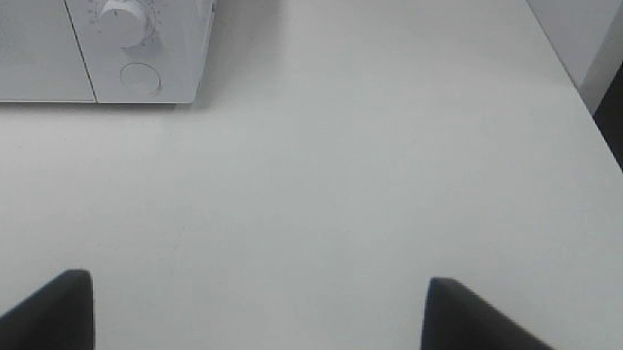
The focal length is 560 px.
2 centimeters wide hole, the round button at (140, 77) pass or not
No.
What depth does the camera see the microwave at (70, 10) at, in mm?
451 millimeters.
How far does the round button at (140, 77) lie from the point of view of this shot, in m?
0.499 meters.
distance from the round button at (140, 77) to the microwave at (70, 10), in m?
0.080 meters.
